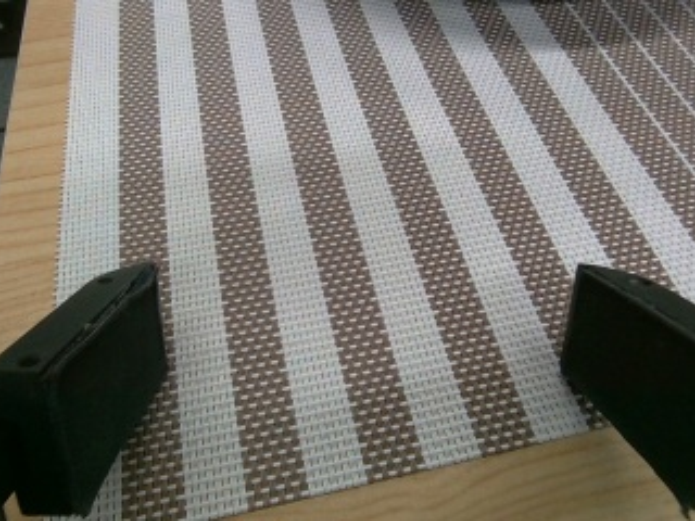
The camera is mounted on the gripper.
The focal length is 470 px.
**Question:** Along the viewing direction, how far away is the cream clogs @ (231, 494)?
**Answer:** The camera can't see the cream clogs from here.

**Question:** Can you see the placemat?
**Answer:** Yes.

